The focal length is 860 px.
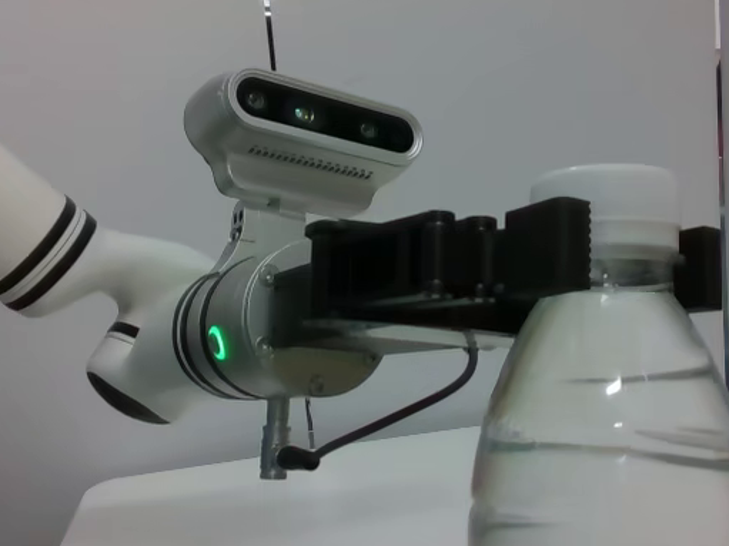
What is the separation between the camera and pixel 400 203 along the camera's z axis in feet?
2.537

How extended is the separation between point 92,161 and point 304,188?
18.14 inches

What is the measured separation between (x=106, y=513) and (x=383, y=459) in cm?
22.3

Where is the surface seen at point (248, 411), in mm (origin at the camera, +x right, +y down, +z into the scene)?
(-103, 124, 777)

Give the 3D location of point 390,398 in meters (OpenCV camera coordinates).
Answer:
(0.024, 0.118, 0.808)

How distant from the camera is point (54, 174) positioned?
0.735 m

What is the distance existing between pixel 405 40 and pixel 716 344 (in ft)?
1.357

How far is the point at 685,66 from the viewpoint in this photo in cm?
78.6

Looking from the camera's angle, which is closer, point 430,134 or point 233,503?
point 233,503

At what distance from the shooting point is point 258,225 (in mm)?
331

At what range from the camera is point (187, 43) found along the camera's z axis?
73.3 cm

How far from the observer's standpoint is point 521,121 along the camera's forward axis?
77.6 cm

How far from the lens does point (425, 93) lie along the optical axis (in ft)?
2.500

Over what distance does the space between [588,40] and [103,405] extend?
1.752 feet

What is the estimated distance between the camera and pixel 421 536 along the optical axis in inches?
22.79

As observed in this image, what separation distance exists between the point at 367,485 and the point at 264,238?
1.288 ft

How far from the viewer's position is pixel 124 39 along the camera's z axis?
72.6cm

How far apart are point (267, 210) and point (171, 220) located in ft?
1.438

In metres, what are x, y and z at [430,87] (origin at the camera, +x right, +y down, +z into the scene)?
(0.058, -0.164, 0.762)

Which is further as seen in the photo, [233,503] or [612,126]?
[612,126]
